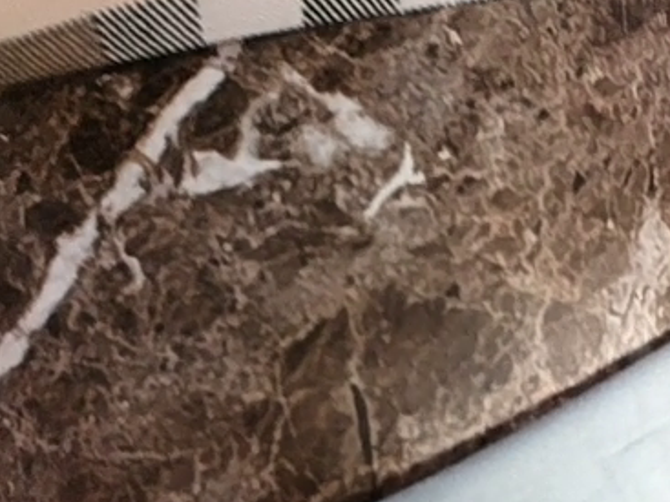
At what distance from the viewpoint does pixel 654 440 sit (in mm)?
126

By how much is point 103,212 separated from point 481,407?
0.088m

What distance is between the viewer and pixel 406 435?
12.4 centimetres

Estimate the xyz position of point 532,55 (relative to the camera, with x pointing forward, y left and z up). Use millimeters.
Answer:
(136, -45, 46)

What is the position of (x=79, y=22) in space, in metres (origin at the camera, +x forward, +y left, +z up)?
(0.088, 0.040, 0.035)

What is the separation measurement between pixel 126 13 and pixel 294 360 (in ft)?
0.236

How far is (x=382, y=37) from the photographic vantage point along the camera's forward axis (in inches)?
5.26

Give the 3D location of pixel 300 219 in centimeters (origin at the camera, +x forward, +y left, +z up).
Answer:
(12.7, 0.7, 0.6)

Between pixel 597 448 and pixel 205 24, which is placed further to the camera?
pixel 597 448

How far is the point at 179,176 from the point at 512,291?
0.074 m

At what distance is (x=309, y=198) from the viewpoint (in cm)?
12.8

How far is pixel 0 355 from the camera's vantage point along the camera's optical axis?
0.118 m

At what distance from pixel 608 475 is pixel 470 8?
11.2 centimetres

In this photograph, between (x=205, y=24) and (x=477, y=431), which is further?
(x=477, y=431)

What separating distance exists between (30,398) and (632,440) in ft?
0.431

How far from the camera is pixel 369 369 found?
125 mm

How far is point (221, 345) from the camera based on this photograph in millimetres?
123

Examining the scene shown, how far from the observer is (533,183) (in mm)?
133

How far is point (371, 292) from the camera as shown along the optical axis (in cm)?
12.7

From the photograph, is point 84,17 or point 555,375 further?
point 555,375
